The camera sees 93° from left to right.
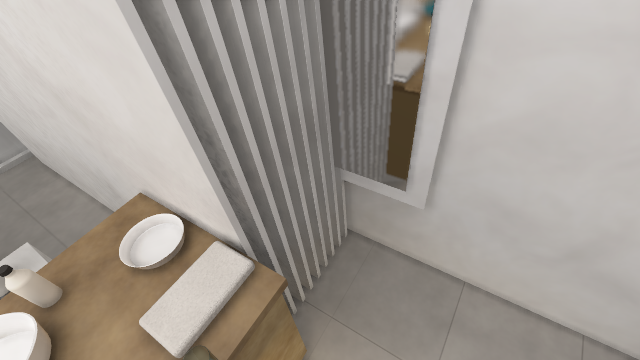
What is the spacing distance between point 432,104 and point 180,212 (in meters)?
1.132

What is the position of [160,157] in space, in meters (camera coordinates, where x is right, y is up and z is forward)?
(-0.520, 0.073, 0.986)

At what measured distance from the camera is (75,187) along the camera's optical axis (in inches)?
112.48

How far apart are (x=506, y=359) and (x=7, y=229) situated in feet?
12.401

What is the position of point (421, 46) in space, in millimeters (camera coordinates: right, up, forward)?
(338, 444, 1007)

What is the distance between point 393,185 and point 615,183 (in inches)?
31.74

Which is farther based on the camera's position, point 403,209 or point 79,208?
point 79,208

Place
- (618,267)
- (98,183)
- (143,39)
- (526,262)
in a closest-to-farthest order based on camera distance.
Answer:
(143,39) → (618,267) → (526,262) → (98,183)

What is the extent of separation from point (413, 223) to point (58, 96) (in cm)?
177.1

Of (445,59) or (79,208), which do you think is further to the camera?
(79,208)

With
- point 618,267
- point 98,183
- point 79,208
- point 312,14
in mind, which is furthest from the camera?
point 79,208

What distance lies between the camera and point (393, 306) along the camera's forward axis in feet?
5.927

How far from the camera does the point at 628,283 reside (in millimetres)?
1263

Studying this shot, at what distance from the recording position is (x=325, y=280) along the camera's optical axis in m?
1.963

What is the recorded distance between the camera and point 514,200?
1301 millimetres

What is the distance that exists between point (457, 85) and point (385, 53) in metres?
0.292

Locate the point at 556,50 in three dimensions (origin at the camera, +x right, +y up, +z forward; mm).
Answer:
(696, 381, 892)

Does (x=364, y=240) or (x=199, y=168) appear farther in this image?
(x=364, y=240)

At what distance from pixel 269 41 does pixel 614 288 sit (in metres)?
1.733

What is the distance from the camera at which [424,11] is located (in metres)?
0.934

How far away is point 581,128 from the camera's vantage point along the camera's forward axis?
3.240 ft

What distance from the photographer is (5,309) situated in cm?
110.8

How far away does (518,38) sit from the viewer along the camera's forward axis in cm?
92.3
